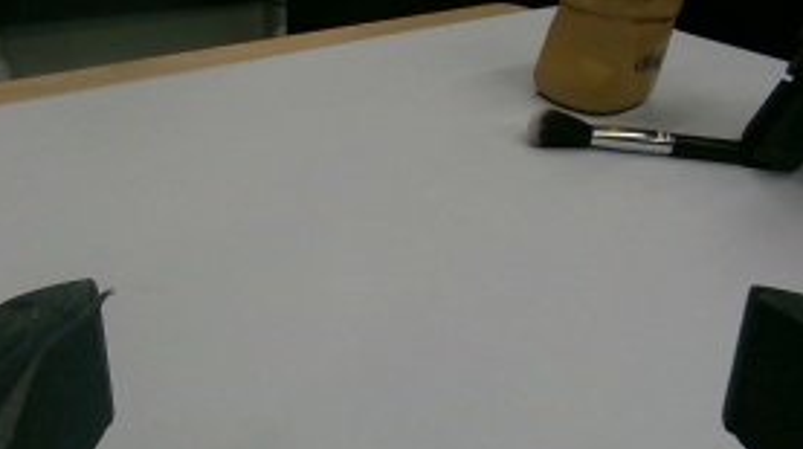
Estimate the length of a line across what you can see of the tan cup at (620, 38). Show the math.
Actual size ≈ 6.8 cm
Endpoints: (554, 16), (662, 52)
Size in pixels = √((662 − 554)² + (52 − 16)²) = 114 px
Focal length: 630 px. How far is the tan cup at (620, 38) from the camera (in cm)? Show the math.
Depth = focal length × actual size ÷ size in pixels = 630 × 6.8 ÷ 114 = 37.6 cm
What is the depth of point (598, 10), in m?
0.365
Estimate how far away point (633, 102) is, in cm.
39.6
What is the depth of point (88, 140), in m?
0.332
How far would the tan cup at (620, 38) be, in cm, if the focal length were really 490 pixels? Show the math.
Depth = focal length × actual size ÷ size in pixels = 490 × 6.8 ÷ 114 = 29.2 cm
